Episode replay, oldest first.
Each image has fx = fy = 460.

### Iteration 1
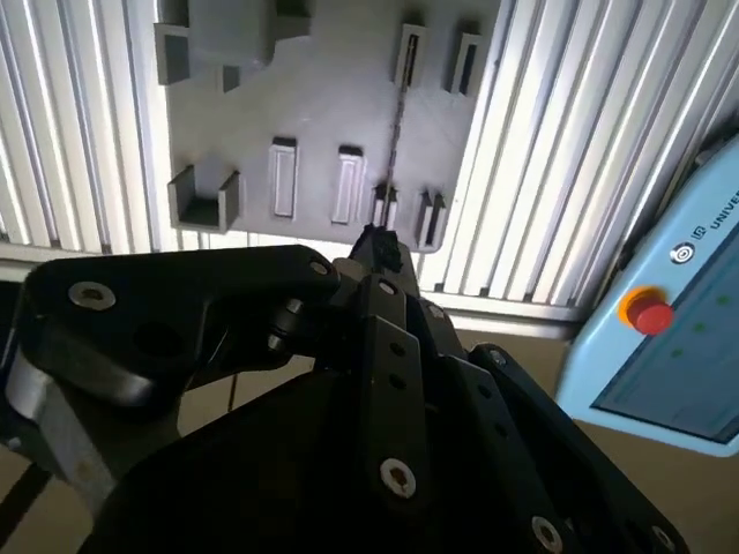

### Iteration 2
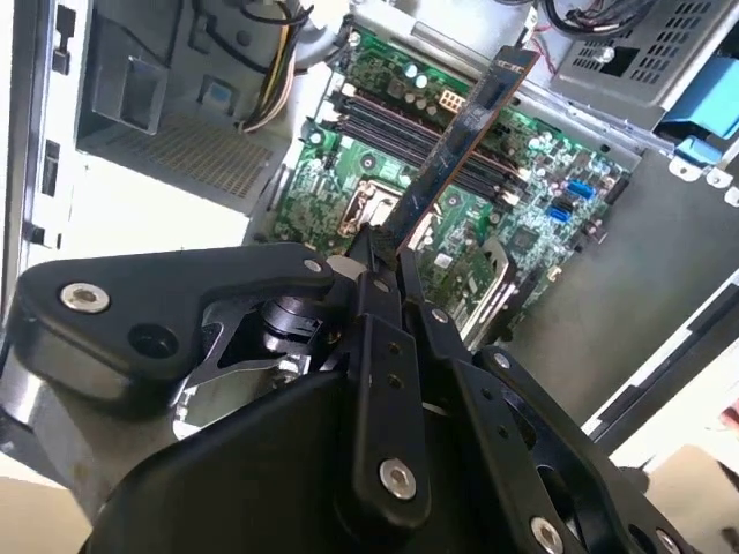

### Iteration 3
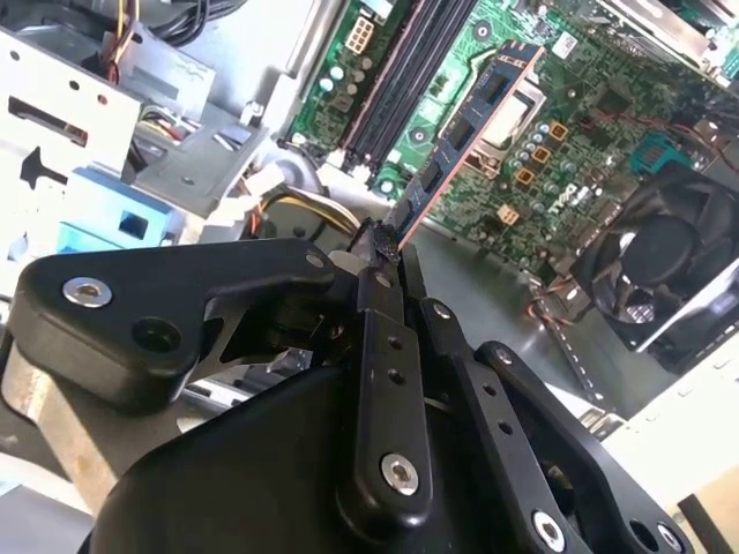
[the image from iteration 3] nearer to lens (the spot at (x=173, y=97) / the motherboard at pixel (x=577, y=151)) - The spot at (x=173, y=97)

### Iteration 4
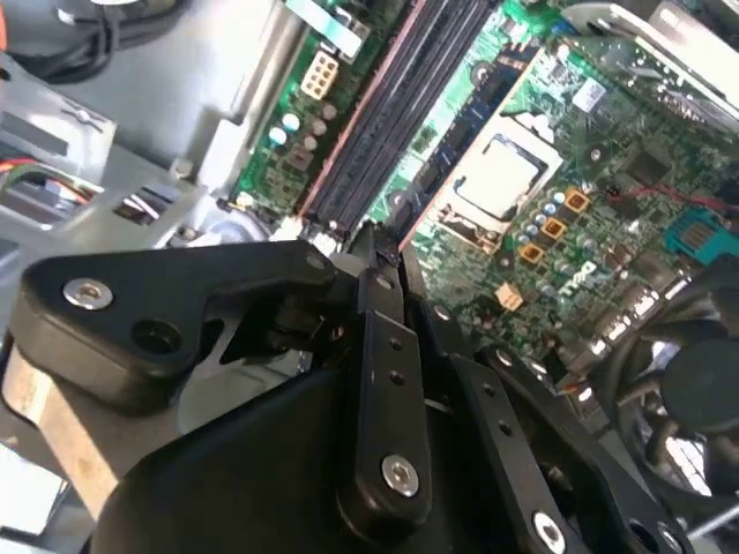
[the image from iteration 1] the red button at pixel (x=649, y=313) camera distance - 33.5 cm
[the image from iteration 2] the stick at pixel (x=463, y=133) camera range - 14.8 cm
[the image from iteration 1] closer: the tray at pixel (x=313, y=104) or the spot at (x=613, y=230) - The tray at pixel (x=313, y=104)
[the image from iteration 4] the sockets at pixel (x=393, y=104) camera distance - 22.1 cm
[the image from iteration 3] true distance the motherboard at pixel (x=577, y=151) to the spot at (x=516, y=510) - 32.0 cm
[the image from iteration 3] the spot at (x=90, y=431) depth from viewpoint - 6.2 cm
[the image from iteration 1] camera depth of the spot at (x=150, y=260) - 8.4 cm
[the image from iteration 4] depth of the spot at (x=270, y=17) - 22.2 cm
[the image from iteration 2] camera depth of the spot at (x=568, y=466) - 9.2 cm
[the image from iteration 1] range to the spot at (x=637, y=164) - 33.8 cm
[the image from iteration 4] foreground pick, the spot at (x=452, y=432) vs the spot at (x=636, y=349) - The spot at (x=452, y=432)
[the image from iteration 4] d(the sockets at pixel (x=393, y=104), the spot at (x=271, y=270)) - 15.0 cm
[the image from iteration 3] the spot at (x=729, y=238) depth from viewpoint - 22.4 cm
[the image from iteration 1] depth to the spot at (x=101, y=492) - 6.0 cm
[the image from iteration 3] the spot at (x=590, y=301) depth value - 31.6 cm
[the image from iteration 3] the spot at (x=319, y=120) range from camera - 31.6 cm
